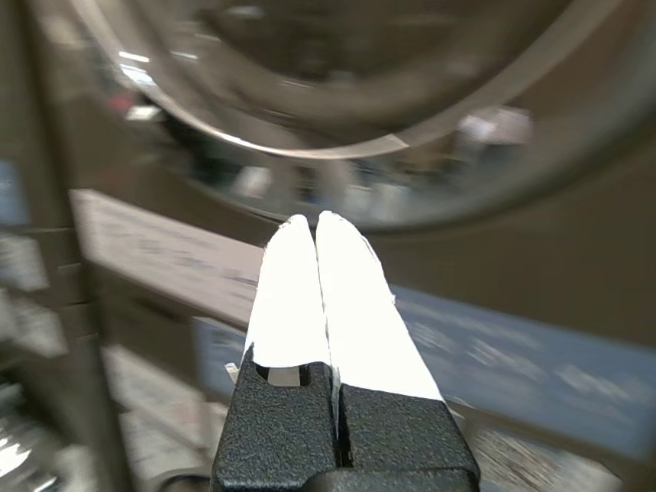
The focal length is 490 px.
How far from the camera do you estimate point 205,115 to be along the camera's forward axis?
42.3 centimetres

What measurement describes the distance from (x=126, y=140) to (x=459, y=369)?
1.213 feet

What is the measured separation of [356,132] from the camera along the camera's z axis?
379 mm

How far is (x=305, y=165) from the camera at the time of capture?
1.321ft

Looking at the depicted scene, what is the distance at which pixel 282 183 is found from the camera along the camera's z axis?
417 mm

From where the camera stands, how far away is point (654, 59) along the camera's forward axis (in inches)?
10.79

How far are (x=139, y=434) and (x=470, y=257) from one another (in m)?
0.621

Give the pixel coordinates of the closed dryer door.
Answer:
(317, 73)

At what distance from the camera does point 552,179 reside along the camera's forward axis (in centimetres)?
32.4

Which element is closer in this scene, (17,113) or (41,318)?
(17,113)

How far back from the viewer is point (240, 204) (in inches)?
17.29

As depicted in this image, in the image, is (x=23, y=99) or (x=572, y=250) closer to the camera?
(x=572, y=250)

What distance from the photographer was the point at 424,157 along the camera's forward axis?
0.360 meters

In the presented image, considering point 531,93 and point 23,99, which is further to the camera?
point 23,99

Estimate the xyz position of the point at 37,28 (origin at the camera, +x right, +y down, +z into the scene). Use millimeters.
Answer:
(-288, -216, 464)

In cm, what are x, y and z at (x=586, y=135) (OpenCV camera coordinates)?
(14.8, -6.4, 30.5)

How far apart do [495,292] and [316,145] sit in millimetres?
173

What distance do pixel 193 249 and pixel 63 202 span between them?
0.878 feet
